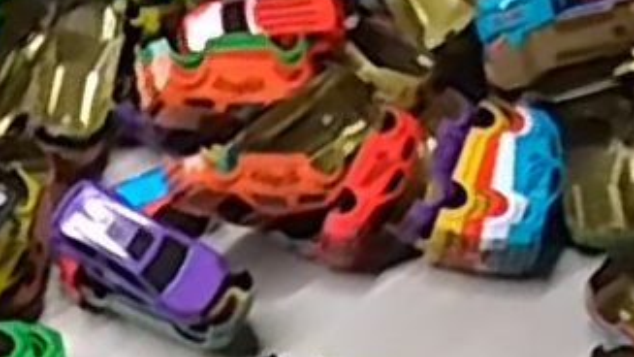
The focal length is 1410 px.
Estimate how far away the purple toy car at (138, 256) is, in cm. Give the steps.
Edge pixels: (50, 222), (245, 327)
Real size ≈ 7.4 cm
Size in pixels = √((245 - 50)² + (327 - 222)²) = 221 px
Depth = focal length · real size / size in pixels = 1410 · 7.4 / 221 = 47.2 cm
